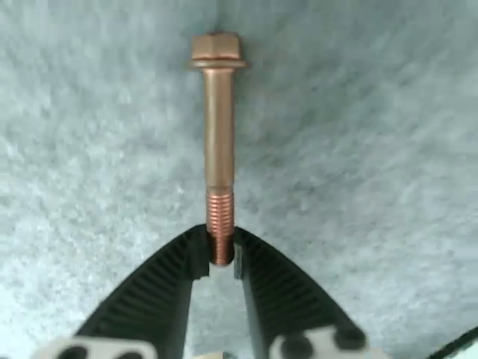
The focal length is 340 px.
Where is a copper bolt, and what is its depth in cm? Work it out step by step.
Location: (218, 143)
Edges: (216, 33), (234, 230)
Span in the image = sqrt((234 - 216)^2 + (230 - 33)^2) = 198 px
Real span ≈ 6.6 cm
Distance = focal length * real span / span in the image = 340 * 6.6 / 198 = 11.3 cm
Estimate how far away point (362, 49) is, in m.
0.109
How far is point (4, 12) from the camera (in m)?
0.103
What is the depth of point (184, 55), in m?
0.111
